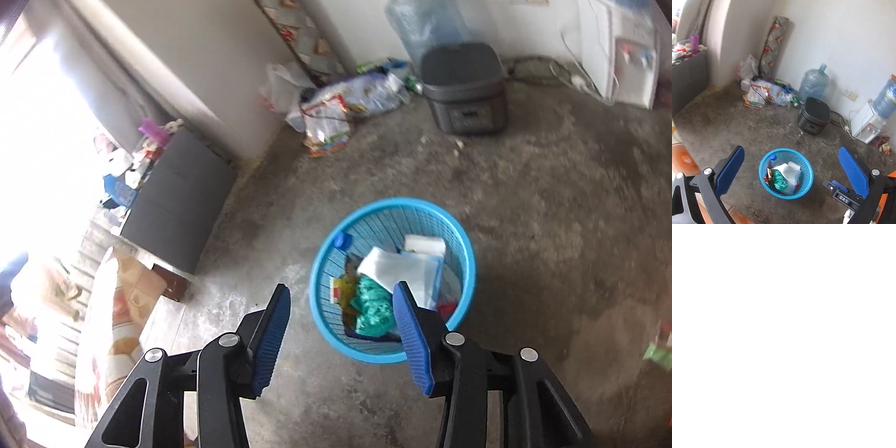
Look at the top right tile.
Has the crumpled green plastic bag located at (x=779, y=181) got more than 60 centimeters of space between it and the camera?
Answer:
nope
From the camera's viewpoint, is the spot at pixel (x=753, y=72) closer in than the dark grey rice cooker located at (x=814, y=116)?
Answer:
nope
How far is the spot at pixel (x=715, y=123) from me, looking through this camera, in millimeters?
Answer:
774 millimeters or so.
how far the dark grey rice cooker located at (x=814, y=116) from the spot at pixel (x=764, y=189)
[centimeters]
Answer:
Around 60.8 centimeters.
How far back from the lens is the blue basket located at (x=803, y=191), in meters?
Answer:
About 0.416 meters.
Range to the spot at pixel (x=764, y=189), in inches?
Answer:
Around 22.0 inches.
